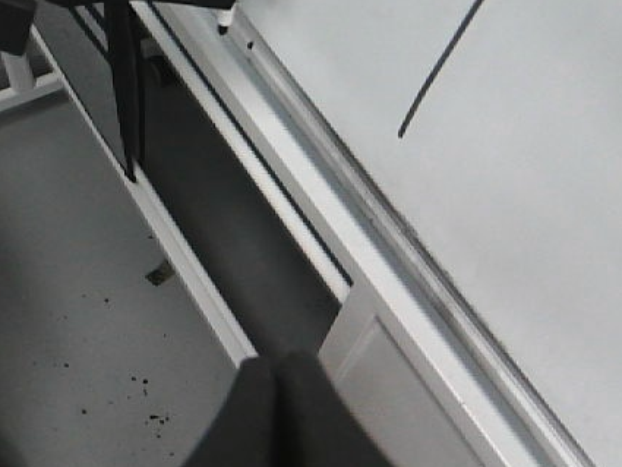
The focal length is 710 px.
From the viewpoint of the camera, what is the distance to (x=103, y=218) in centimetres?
122.6

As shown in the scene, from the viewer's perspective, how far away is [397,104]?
27.8 cm

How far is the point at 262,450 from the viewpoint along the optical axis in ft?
0.27

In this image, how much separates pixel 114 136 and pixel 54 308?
507mm

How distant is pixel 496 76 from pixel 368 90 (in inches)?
2.94

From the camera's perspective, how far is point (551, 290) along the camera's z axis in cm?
24.9

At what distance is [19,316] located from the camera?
1119mm

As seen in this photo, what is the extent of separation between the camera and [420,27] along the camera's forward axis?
0.809ft

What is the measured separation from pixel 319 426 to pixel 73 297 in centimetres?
113.2

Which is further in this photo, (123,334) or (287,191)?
(123,334)

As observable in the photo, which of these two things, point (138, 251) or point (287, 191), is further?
point (138, 251)

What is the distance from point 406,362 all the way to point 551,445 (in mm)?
109

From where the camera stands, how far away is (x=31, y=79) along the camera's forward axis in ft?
4.07

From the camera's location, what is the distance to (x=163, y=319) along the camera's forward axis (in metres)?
1.16

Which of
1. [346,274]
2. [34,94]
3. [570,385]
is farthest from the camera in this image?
[34,94]

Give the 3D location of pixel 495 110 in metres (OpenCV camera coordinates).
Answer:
(0.059, -0.040, 0.233)

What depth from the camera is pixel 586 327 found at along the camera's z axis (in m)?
0.24

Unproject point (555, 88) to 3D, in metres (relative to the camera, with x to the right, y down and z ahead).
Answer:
(0.070, -0.042, 0.208)

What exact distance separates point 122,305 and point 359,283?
0.86 m

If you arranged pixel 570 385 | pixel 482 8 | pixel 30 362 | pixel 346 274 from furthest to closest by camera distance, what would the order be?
pixel 30 362 > pixel 346 274 > pixel 570 385 > pixel 482 8

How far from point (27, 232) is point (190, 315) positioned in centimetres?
31.4

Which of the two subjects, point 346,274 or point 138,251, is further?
point 138,251

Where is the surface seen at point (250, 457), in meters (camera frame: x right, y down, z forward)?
(-0.007, 0.025, 0.082)
